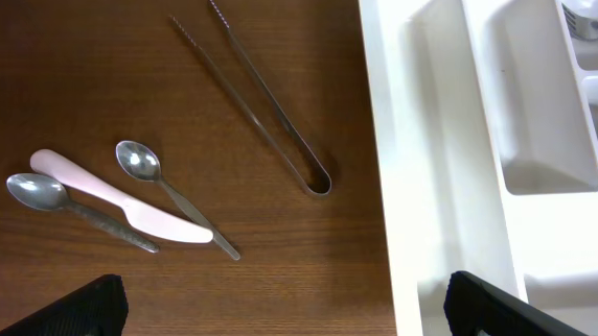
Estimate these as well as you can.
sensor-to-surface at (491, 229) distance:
266 mm
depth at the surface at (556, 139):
298 mm
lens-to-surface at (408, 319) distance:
232 mm
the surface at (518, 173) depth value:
315 mm
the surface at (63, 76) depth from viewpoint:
312 mm
